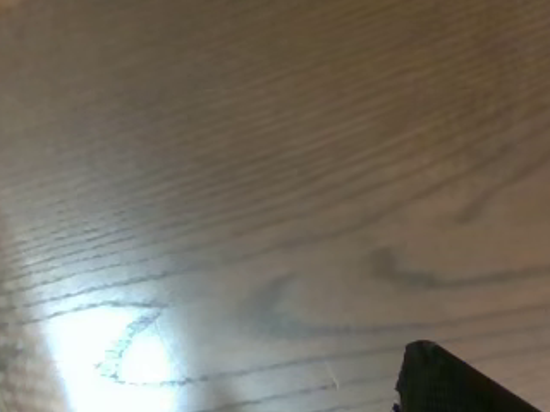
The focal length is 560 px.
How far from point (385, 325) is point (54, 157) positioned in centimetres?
21.3

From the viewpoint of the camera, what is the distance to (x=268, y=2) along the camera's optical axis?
0.937 feet

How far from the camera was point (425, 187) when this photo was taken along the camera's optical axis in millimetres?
327

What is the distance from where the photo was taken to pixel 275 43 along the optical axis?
29.2 centimetres

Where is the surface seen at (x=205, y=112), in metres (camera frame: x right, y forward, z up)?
(-0.038, 0.294, 0.050)

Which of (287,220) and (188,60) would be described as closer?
(188,60)

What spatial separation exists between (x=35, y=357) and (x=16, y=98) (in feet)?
0.493

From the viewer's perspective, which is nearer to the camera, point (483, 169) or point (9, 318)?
point (9, 318)

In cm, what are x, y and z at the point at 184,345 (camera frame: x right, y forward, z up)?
(-5.3, 32.5, -8.1)

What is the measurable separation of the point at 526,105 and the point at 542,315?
0.125 meters

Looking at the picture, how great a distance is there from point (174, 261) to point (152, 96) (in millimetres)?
93

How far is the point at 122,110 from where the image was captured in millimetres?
285

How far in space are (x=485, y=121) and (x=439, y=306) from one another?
0.358ft

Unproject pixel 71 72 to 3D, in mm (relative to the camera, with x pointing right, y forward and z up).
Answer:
(-106, 275, 69)

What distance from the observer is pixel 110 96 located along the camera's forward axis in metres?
0.282

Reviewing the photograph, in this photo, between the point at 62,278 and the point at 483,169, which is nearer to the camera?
the point at 62,278

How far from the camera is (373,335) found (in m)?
0.345

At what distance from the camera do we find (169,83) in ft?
0.939

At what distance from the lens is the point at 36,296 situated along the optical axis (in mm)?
302

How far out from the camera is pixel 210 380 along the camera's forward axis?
0.334m

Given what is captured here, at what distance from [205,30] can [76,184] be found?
0.107 m
